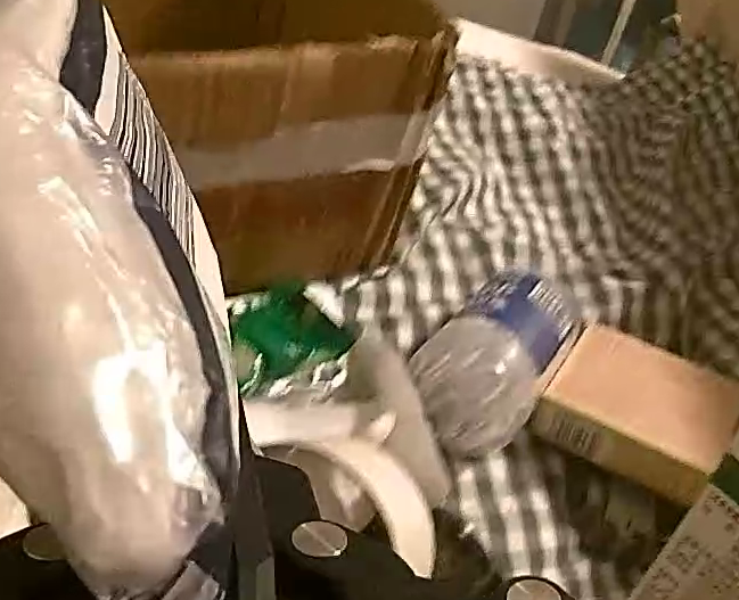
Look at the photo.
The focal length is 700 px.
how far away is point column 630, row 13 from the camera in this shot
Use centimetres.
Roughly 191.0cm.
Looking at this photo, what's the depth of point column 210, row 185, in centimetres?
Approximately 28.4cm.
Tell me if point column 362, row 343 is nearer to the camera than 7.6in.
no
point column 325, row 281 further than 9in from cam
yes
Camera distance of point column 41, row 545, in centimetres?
7.8cm from the camera.
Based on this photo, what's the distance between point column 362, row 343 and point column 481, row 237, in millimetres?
Best guess: 149mm.
